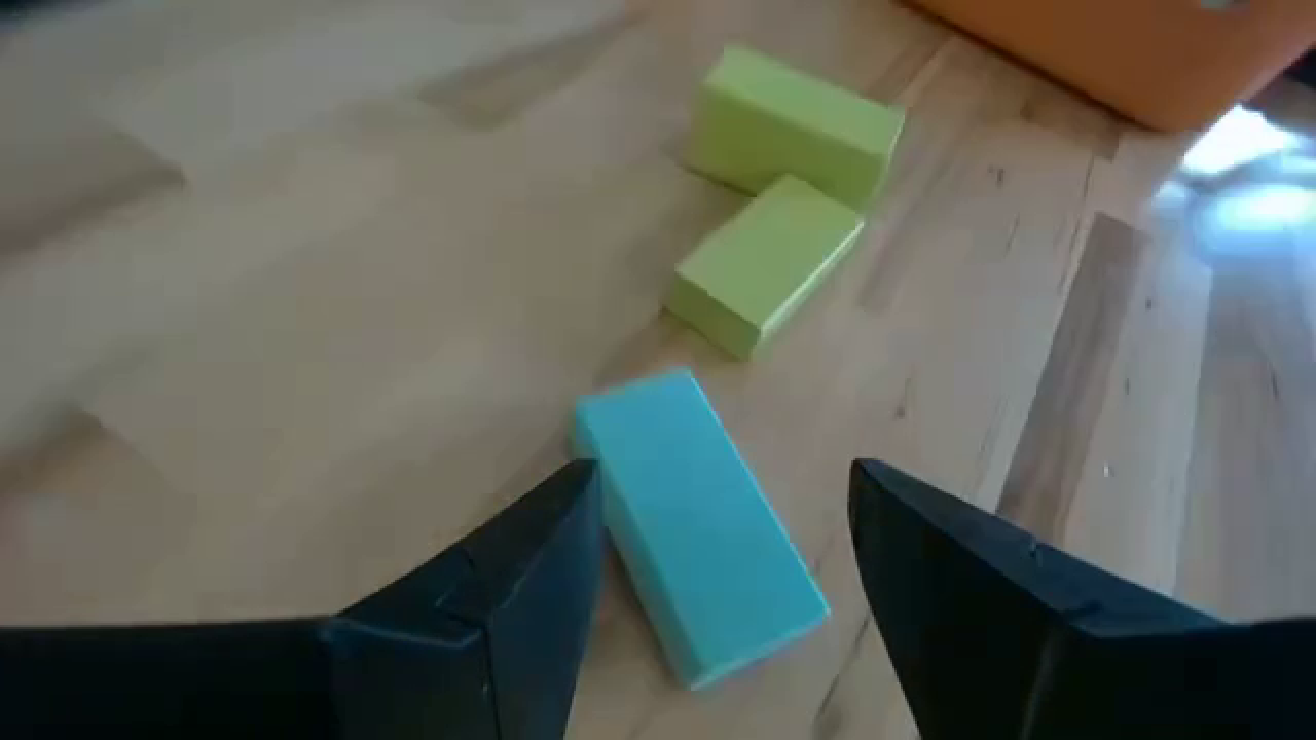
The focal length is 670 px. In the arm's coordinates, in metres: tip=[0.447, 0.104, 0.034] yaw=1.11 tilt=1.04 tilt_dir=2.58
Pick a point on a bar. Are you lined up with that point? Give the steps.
Bar: pixel (765, 262)
Spot straight below the gripper: (703, 545)
Error right in the image ≈ 0.019 m
Error up in the image ≈ 0.081 m
Image right, in the arm's axes = (cos(yaw), sin(yaw)) = (cos(1.11), sin(1.11)) = (0.445, 0.896)
Image up, in the arm's axes = (-sin(yaw), cos(yaw)) = (-0.896, 0.445)
Move = error right × image right + error up × image up = 0.019 × (0.445, 0.896) + 0.081 × (-0.896, 0.445) = (-0.064, 0.053) m
New position = tip + move = (0.447, 0.104) + (-0.064, 0.053) = (0.383, 0.157) m
Distance to move = √((-0.064)² + 0.053²) = 0.083 m
Lined up (within 0.02 m)? 0.083 ≥ 0.02, so no
